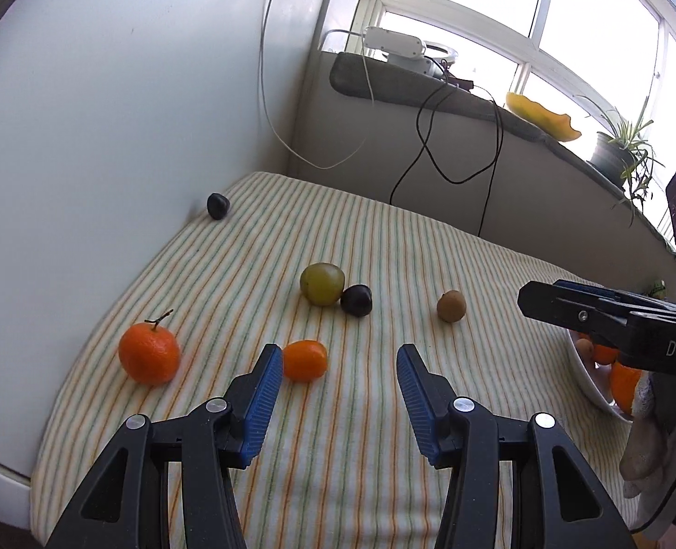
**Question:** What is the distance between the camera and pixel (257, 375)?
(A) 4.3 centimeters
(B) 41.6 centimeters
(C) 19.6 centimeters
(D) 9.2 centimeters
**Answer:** D

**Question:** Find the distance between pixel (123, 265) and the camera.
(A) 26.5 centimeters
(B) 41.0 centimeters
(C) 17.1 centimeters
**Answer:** C

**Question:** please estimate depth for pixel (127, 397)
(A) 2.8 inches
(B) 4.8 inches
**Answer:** B

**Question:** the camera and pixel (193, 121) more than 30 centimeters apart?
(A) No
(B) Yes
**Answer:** A

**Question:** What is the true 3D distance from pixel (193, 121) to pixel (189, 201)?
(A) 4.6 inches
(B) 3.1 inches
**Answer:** B

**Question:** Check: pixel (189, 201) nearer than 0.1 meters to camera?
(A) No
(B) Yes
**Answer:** A

